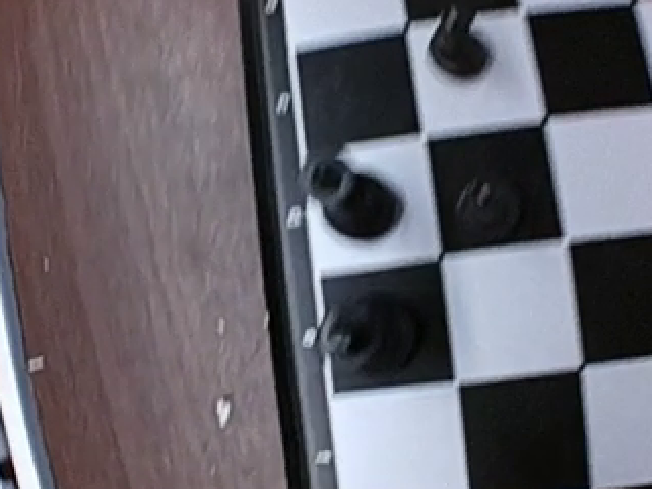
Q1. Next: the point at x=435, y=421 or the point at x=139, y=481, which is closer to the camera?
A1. The point at x=435, y=421, it seems.

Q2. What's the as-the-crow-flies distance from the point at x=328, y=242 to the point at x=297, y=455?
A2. I get 6 cm.

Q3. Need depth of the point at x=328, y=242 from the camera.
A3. Its depth is about 18 cm.

